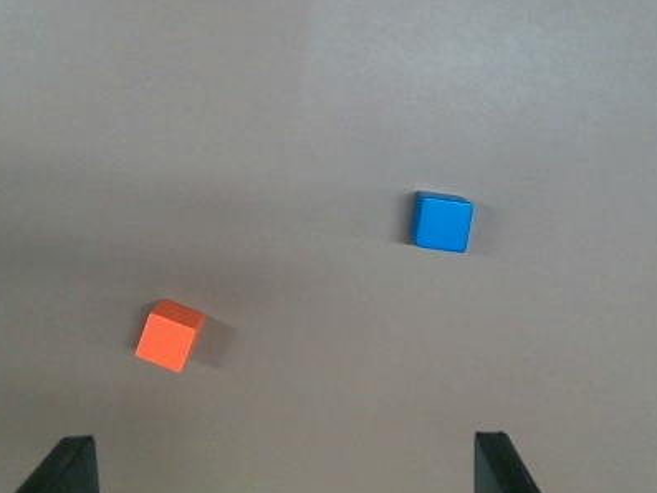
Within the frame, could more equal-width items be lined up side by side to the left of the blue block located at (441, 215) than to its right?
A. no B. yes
B
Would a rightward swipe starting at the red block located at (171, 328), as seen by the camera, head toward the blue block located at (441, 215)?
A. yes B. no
A
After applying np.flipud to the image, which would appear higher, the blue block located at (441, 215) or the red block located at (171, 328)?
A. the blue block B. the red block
B
